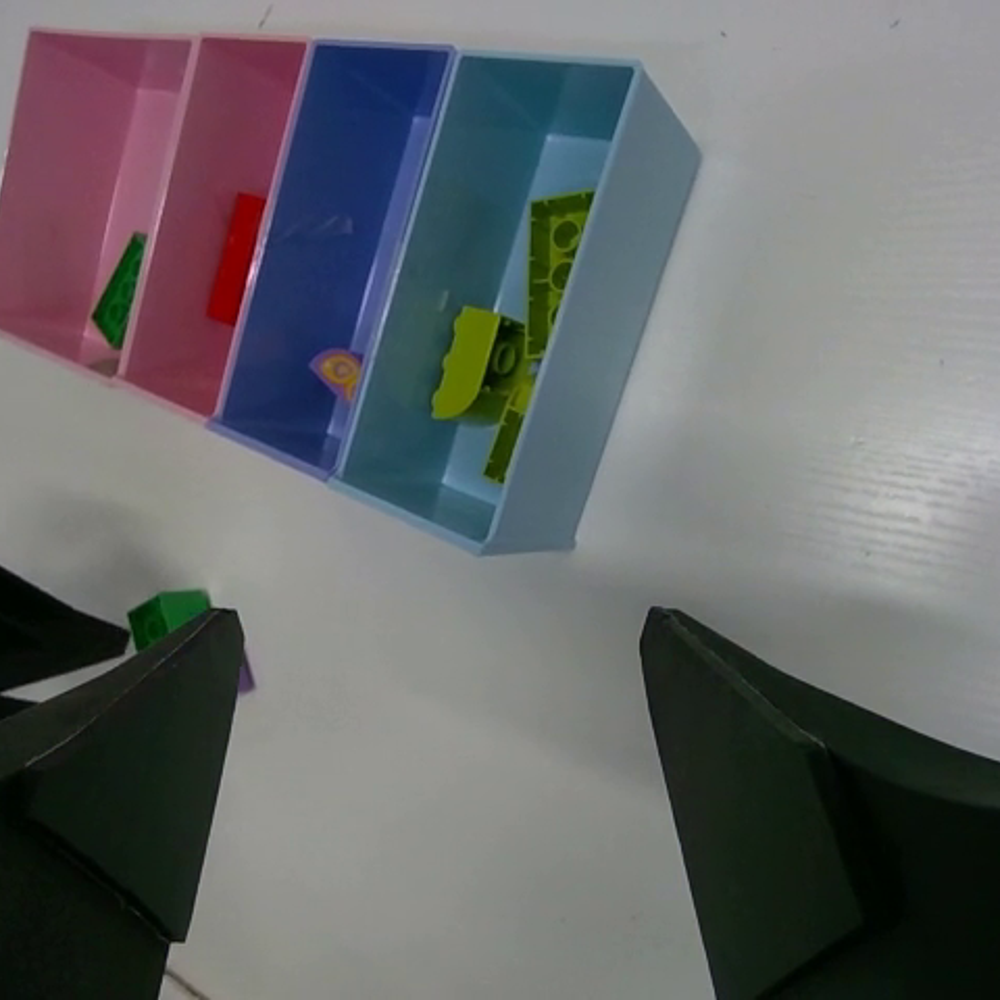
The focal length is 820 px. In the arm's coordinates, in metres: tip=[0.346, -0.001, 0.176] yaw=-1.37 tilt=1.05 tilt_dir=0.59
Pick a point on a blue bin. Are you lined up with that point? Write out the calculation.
Blue bin: pixel (530, 126)
Where the gripper would land if lowered vertically: (720, 600)
Gap right in the picture ≈ -0.063 m
Gap up in the picture ≈ 0.193 m
Picture right, in the arm's axes = (cos(yaw), sin(yaw)) = (cos(-1.37), sin(-1.37)) = (0.199, -0.980)
Picture up, in the arm's axes = (-sin(yaw), cos(yaw)) = (0.980, 0.199)
Move = gap right × picture right + gap up × picture up = -0.063 × (0.199, -0.980) + 0.193 × (0.980, 0.199) = (0.177, 0.100) m
New position = tip + move = (0.346, -0.001) + (0.177, 0.100) = (0.523, 0.099) m
Distance to move = √(0.177² + 0.100²) = 0.203 m
Lined up (within 0.02 m)? 0.203 ≥ 0.02, so no
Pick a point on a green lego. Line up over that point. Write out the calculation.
Green lego: pixel (159, 615)
Where the gripper would land if lowered vertically: (720, 600)
Gap right in the picture ≈ -0.287 m
Gap up in the picture ≈ -0.010 m
Picture right, in the arm's axes = (cos(yaw), sin(yaw)) = (cos(-1.37), sin(-1.37)) = (0.199, -0.980)
Picture up, in the arm's axes = (-sin(yaw), cos(yaw)) = (0.980, 0.199)
Move = gap right × picture right + gap up × picture up = -0.287 × (0.199, -0.980) + (-0.010) × (0.980, 0.199) = (-0.067, 0.279) m
New position = tip + move = (0.346, -0.001) + (-0.067, 0.279) = (0.279, 0.278) m
Distance to move = √((-0.067)² + 0.279²) = 0.287 m
Lined up before moving (within 0.02 m)? 0.287 ≥ 0.02, so no
